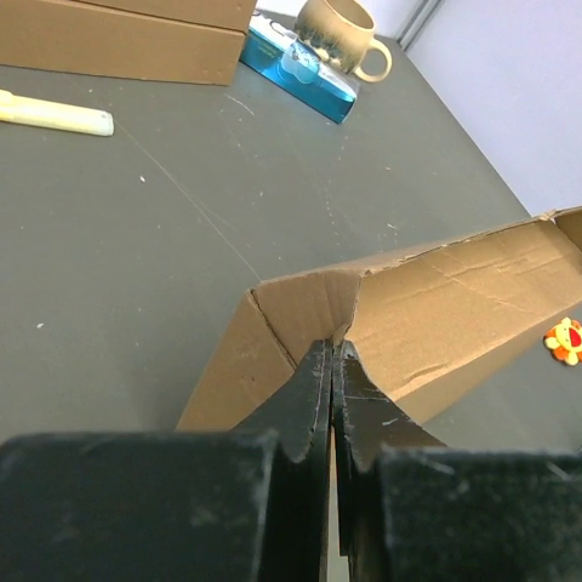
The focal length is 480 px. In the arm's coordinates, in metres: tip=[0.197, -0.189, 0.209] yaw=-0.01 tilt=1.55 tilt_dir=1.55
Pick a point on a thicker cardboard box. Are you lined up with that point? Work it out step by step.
Thicker cardboard box: at (435, 315)
Spot straight below the gripper: (332, 352)
Gap right in the image ≈ 0.061 m
Gap up in the image ≈ 0.045 m
Image right, in the arm's axes = (cos(yaw), sin(yaw)) = (cos(-0.01), sin(-0.01)) = (1.000, -0.010)
Image up, in the arm's axes = (-sin(yaw), cos(yaw)) = (0.010, 1.000)
Move = gap right × image right + gap up × image up = 0.061 × (1.000, -0.010) + 0.045 × (0.010, 1.000) = (0.061, 0.044) m
Goal = tip + move = (0.197, -0.189) + (0.061, 0.044) = (0.258, -0.145) m
Distance to move = √(0.061² + 0.044²) = 0.075 m
Lined up (within 0.02 m)? 0.075 ≥ 0.02, so no
